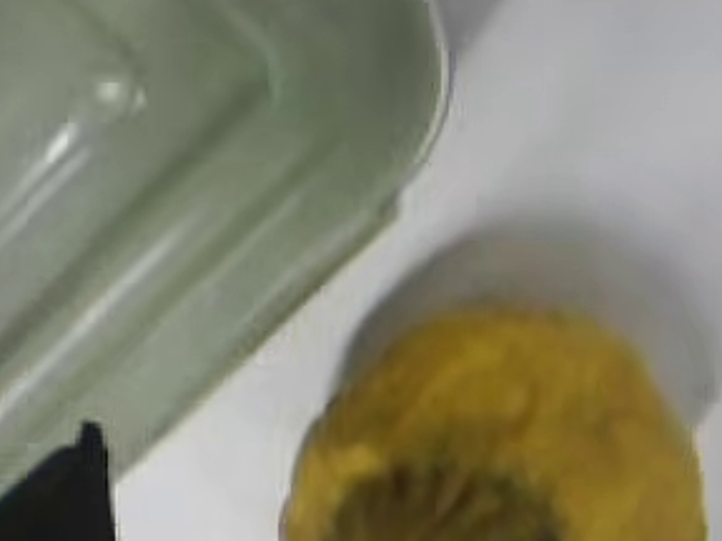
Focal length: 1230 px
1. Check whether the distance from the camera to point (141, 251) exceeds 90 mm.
Yes
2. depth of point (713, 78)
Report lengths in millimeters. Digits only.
234
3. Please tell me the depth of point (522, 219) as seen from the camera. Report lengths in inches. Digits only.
9.6
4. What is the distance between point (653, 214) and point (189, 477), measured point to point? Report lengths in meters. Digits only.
0.111
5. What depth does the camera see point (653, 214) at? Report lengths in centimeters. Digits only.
24.2
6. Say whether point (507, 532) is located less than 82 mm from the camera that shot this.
No
